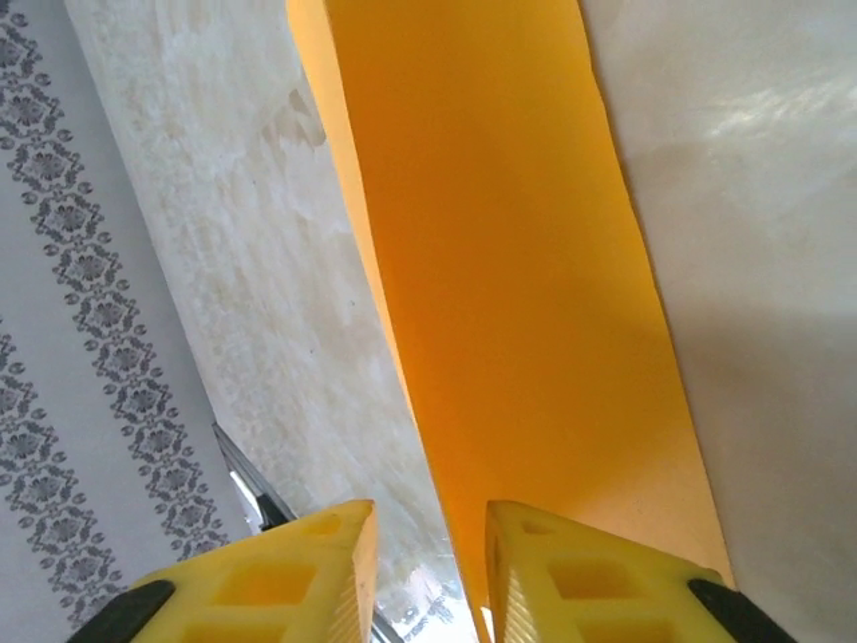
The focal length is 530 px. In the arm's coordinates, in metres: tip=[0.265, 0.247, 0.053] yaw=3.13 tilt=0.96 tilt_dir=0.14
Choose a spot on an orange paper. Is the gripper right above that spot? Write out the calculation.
Orange paper: pixel (462, 106)
Spot straight below the gripper: (520, 472)
Offset right in the image ≈ -0.027 m
Offset up in the image ≈ 0.064 m
Image right, in the arm's axes = (cos(yaw), sin(yaw)) = (cos(3.13), sin(3.13)) = (-1.000, 0.012)
Image up, in the arm's axes = (-sin(yaw), cos(yaw)) = (-0.012, -1.000)
Move = offset right · image right + offset up · image up = -0.027 · (-1.000, 0.012) + 0.064 · (-0.012, -1.000) = (0.026, -0.064) m
New position = tip + move = (0.265, 0.247) + (0.026, -0.064) = (0.291, 0.183) m
Length of the move = √(0.026² + (-0.064)²) = 0.069 m
Lined up (within 0.02 m)? 0.069 ≥ 0.02, so no
